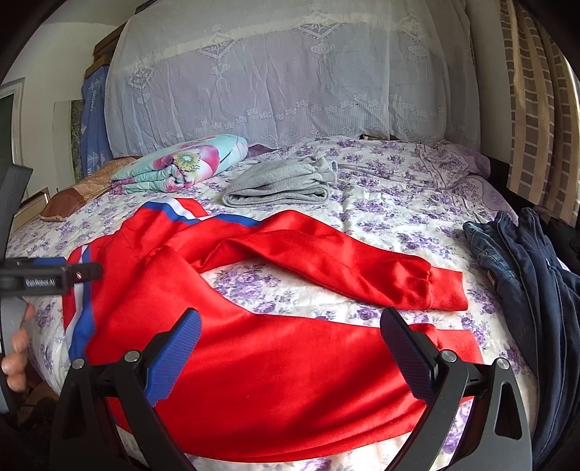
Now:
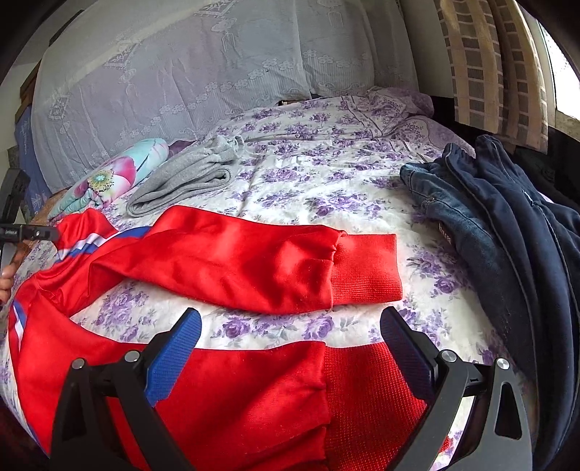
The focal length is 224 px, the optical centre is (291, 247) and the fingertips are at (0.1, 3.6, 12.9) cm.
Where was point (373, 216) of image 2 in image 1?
[445, 257]
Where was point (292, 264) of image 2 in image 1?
[403, 277]
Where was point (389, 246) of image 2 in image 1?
[459, 279]
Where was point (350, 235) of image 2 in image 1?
[435, 267]
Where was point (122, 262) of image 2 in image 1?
[263, 246]
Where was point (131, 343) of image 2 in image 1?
[271, 315]
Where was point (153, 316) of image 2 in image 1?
[292, 296]
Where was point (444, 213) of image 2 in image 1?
[493, 264]
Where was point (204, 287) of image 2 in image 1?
[347, 282]
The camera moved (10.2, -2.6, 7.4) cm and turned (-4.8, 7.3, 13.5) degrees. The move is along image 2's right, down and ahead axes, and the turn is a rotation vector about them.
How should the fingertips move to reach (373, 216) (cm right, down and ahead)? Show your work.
Match in image 1: (445, 257)
Lens distortion: too large to triangulate
Depth by eye: about 23.7 cm
Right of the camera: about 9.1 cm
Down from the camera: about -3.4 cm
From the fingertips = (right, down, depth) - fingertips = (9.1, -3.4, 23.7) - (0.1, 3.6, 12.9) = (9.0, -7.0, 10.8) cm
Between the fingers? no
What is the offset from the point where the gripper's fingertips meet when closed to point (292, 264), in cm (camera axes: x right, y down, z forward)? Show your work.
Match in image 1: (403, 277)
Lens distortion: too large to triangulate
Depth by eye: about 18.1 cm
Right of the camera = (x - centre x) * depth / focal length = (292 - 291) * 18.1 / 224 = 0.1 cm
Down from the camera = (y - centre y) * depth / focal length = (264 - 247) * 18.1 / 224 = 1.4 cm
From the fingertips = (right, down, depth) - fingertips = (0.1, 1.4, 18.1) - (0.1, 3.6, 12.9) = (0.0, -2.2, 5.2) cm
Between the fingers? no
